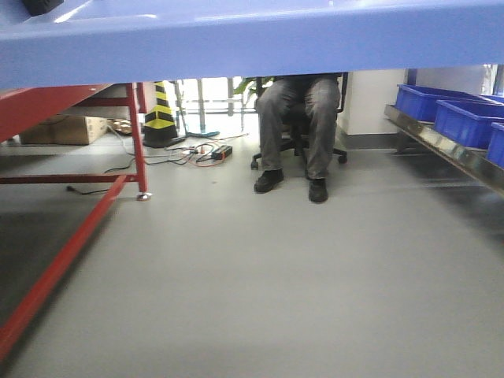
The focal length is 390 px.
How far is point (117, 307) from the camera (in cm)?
140.2
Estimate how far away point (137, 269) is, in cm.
161.2
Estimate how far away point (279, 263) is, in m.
1.639
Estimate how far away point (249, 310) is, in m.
1.376
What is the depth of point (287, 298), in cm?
142.2
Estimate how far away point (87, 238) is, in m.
1.574
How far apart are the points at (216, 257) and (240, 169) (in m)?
1.004
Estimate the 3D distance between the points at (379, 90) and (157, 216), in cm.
176.2
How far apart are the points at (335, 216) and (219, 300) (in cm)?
79.2
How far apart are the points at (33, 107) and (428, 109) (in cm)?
206.9
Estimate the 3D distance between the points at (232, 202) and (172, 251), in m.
0.526
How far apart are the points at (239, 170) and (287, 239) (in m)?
0.887
